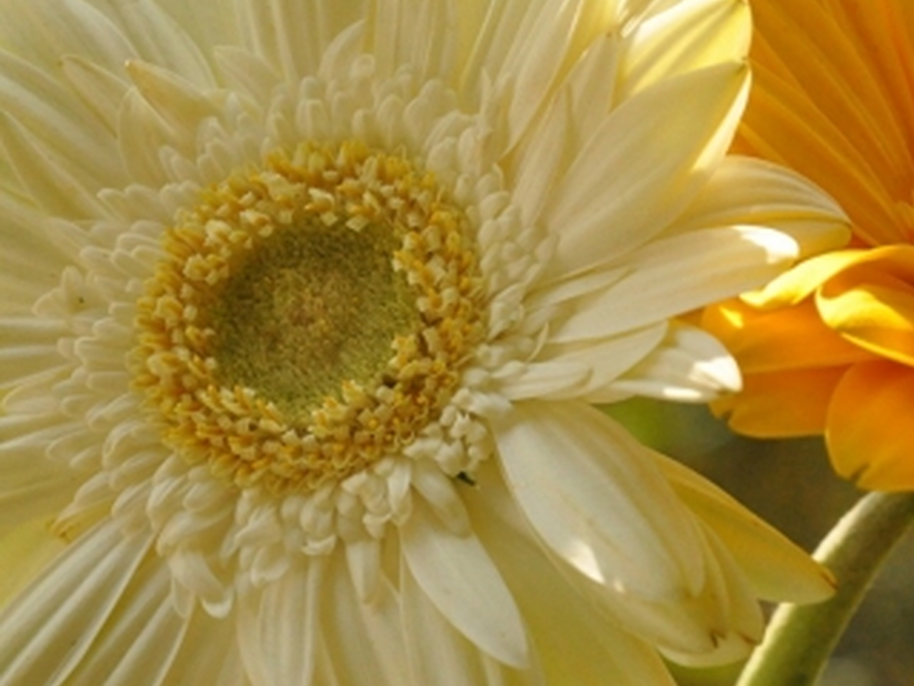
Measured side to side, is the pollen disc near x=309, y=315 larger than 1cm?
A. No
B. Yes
B. Yes
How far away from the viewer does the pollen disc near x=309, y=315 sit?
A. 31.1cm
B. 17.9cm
B. 17.9cm
